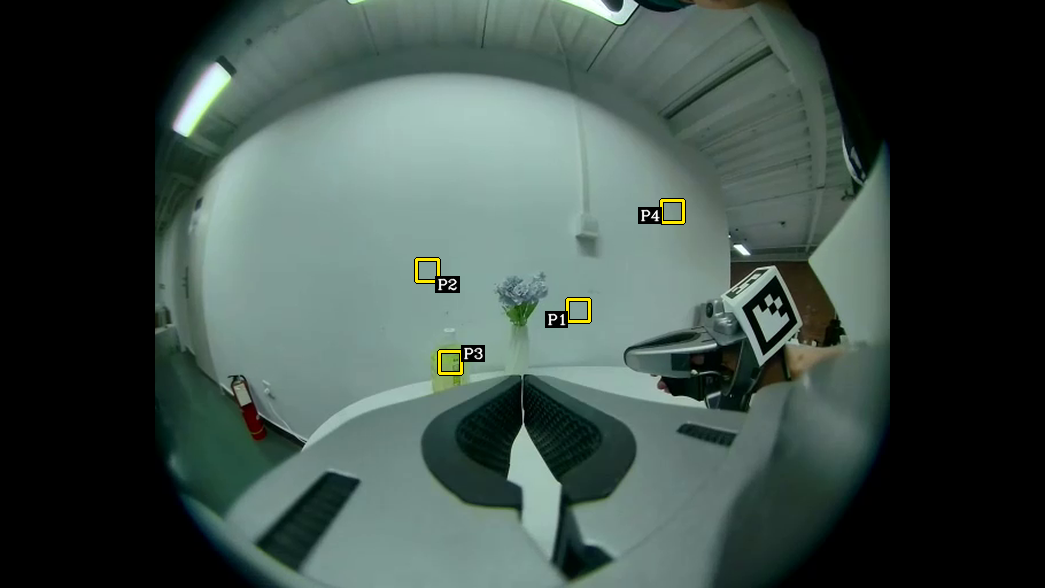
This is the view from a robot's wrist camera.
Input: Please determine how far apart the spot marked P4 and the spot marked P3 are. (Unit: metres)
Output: 1.380
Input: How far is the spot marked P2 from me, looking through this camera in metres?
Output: 0.570
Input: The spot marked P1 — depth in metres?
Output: 0.708
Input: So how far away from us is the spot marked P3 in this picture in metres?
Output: 0.407
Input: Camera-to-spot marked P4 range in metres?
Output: 0.837
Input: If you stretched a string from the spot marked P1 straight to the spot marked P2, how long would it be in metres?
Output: 0.606
